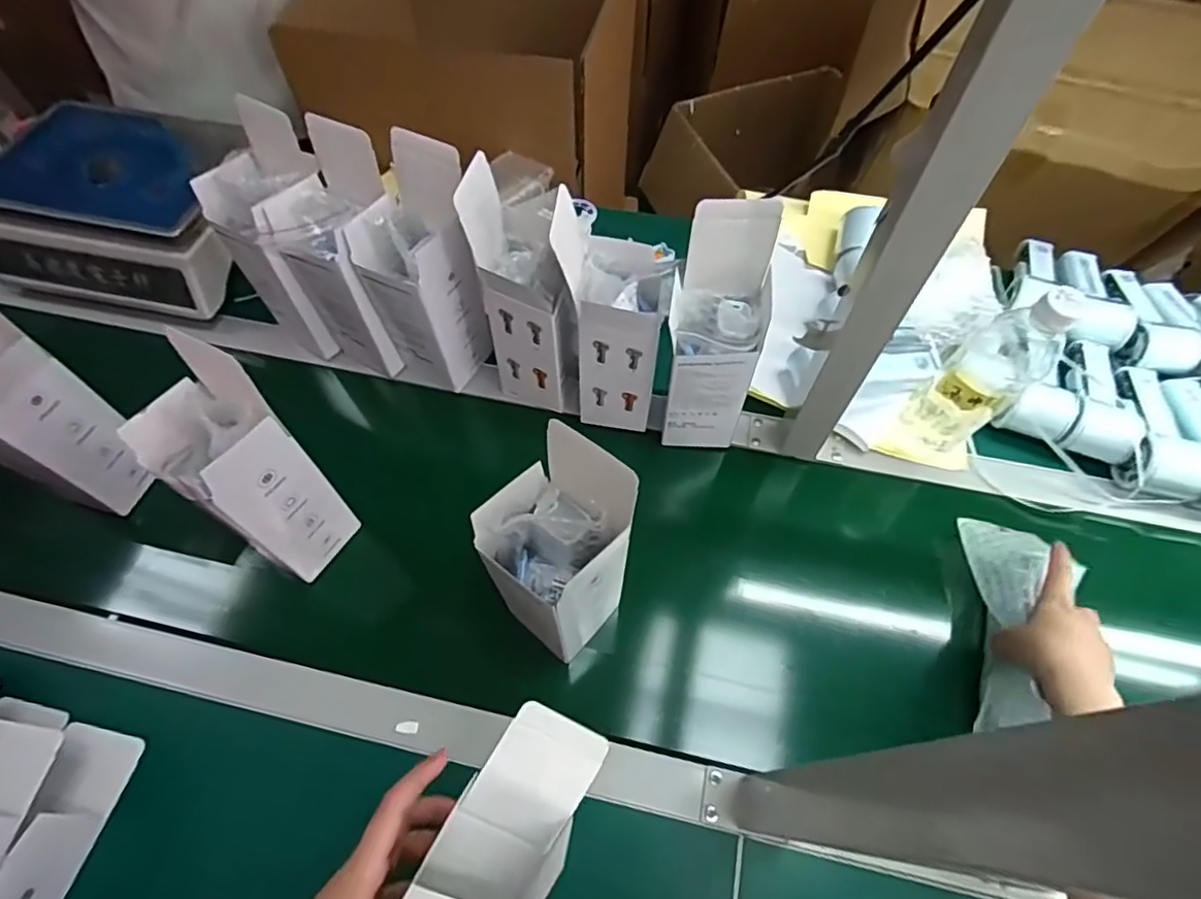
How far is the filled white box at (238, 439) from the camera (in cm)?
50.0
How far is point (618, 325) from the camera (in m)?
0.520
